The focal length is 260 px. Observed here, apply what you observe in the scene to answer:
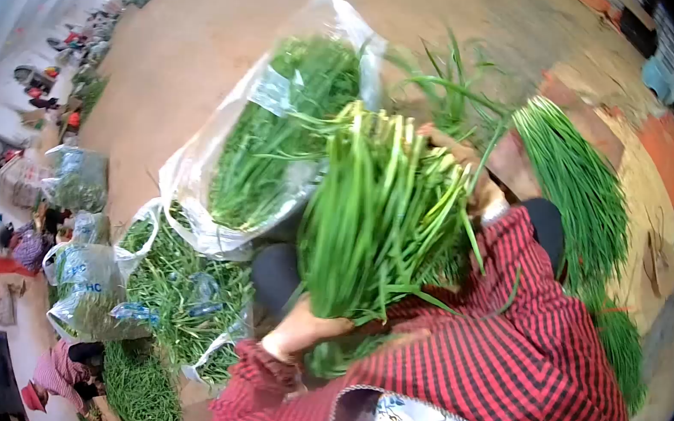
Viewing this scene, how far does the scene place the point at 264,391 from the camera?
28.3 cm

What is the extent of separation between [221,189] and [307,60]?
37.5 centimetres

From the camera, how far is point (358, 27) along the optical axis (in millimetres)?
418

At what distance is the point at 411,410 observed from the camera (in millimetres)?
178

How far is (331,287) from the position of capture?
31.7 cm

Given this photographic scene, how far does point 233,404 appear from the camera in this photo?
269 millimetres

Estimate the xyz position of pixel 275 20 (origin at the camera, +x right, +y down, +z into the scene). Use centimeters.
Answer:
(-41.1, -138.2, 149.7)

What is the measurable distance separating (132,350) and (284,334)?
1.556m

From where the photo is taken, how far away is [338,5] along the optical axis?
1.316 feet

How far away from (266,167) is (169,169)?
23.8 centimetres

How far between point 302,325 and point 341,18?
0.540m

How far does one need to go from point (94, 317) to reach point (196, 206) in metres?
0.899

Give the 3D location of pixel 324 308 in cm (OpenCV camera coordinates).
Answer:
(-1.5, 12.7, 32.6)

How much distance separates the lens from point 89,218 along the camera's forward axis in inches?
49.51

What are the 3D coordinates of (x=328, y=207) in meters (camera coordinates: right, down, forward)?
(-0.010, -0.004, 0.301)

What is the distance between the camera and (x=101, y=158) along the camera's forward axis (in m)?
1.647

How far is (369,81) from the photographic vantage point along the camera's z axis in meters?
0.459

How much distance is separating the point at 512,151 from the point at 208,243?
2.497 ft
